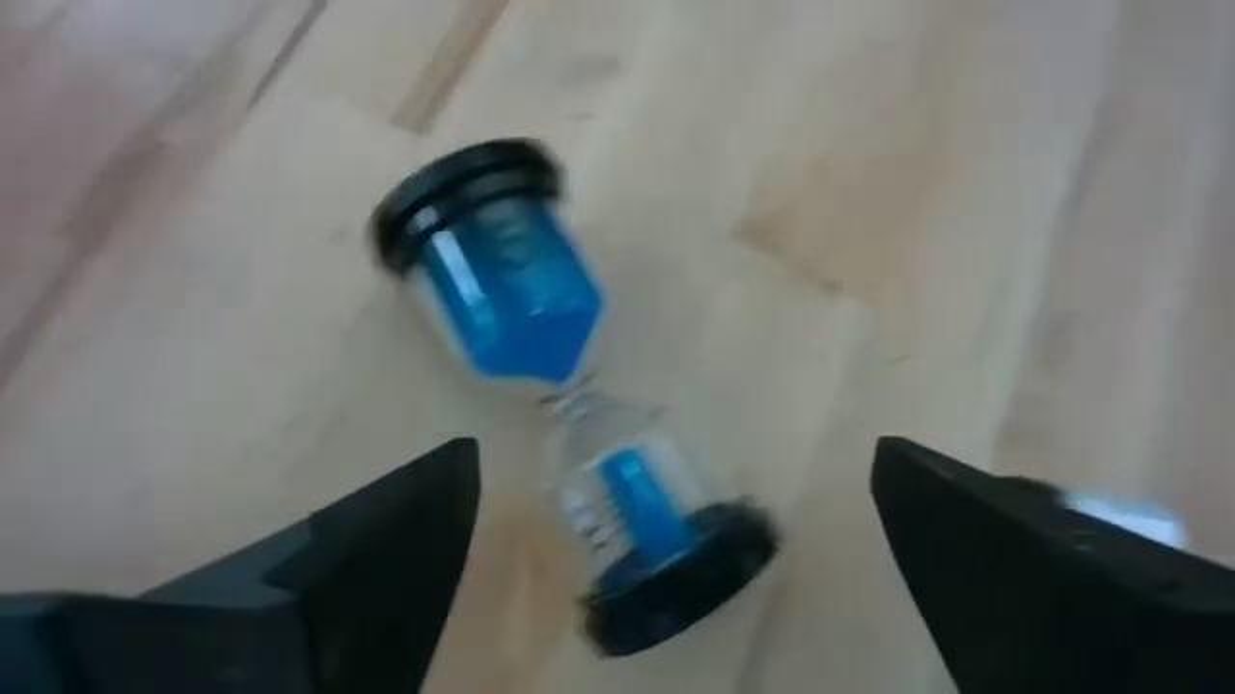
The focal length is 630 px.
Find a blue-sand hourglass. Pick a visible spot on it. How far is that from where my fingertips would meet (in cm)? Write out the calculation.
Where the fingertips would meet: pixel (681, 461), depth ≈ 11.0 cm
Blue-sand hourglass: pixel (469, 232), depth ≈ 12.8 cm
Forward = object depth − fingertip depth = 12.8 − 11.0 = 1.8 cm
Right of the fingertips ≈ -4.1 cm
Down from the fingertips ≈ -4.4 cm
Distance = √(forward² + right² + down²) = √(1.8² + (-4.1)² + (-4.4)²) = 6.3 cm
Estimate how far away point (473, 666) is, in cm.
14.4
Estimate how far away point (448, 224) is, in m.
0.13
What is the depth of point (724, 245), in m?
0.18
